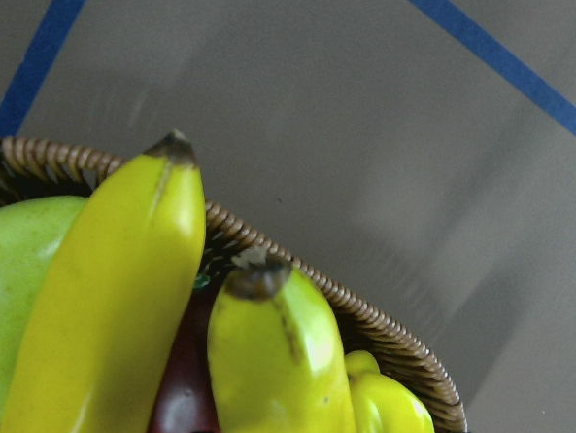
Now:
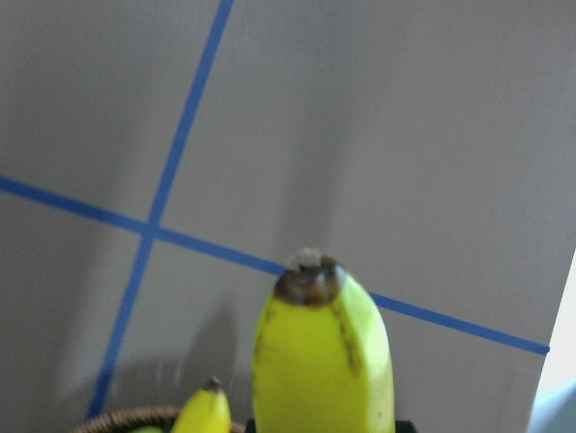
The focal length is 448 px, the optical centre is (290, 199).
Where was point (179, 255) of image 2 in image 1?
out of view
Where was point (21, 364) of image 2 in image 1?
out of view
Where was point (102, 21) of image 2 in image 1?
out of view
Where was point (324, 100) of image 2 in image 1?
out of view
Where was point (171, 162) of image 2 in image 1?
out of view
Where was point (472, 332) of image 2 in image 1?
out of view
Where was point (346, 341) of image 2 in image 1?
moved
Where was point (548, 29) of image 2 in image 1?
out of view
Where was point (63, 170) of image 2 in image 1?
out of view
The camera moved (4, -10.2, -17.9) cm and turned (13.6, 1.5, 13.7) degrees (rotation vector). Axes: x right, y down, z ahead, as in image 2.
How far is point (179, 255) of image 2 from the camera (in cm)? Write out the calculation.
In image 1: out of view, so can't triangulate
Depth by eye ≈ 36.6 cm
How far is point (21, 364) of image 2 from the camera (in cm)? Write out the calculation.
In image 1: out of view, so can't triangulate
Depth by eye ≈ 34.2 cm
